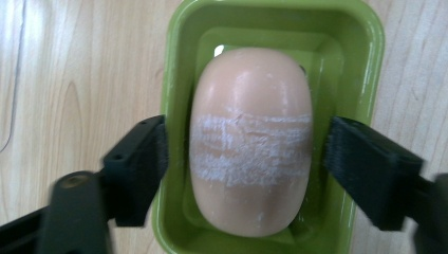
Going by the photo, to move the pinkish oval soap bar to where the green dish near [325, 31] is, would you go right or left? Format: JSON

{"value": "right"}

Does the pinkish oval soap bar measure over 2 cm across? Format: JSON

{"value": true}

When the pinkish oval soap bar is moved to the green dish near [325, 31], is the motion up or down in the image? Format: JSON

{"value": "up"}

